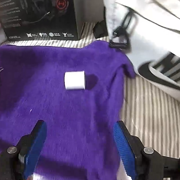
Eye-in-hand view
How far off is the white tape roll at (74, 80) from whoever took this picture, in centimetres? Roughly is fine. The white tape roll at (74, 80) sits about 21 centimetres away.
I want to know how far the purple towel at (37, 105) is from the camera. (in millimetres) Roughly 217 millimetres from the viewpoint.
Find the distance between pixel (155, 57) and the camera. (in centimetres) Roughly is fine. Around 18 centimetres.
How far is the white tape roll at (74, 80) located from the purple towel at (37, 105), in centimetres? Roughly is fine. About 8 centimetres apart.
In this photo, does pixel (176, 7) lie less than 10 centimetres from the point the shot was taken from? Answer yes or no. no
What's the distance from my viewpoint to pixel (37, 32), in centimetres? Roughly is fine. 30 centimetres.
